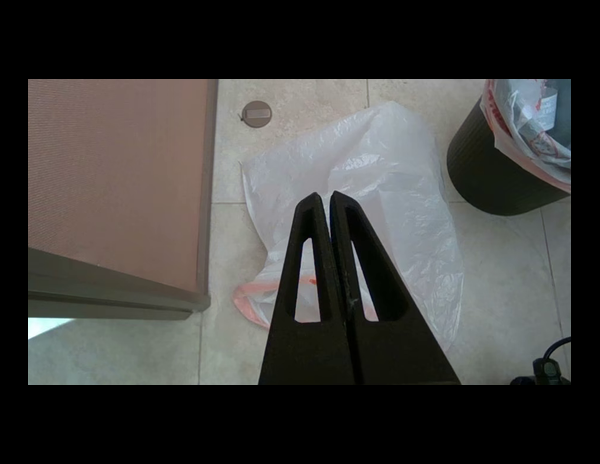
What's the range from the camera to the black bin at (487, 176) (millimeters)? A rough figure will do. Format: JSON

{"result_mm": 615}

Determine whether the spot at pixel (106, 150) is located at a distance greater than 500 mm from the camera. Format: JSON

{"result": false}

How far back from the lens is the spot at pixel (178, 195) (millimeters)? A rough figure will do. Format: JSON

{"result_mm": 534}

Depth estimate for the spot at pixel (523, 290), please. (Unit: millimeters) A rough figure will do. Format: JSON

{"result_mm": 686}

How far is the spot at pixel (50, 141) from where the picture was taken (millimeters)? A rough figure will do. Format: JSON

{"result_mm": 256}

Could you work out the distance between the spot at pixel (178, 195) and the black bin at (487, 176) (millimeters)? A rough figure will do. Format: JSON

{"result_mm": 472}

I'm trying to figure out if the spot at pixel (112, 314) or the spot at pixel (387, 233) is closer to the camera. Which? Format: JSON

{"result": "spot at pixel (112, 314)"}

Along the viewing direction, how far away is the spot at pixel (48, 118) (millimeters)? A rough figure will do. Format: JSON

{"result_mm": 255}

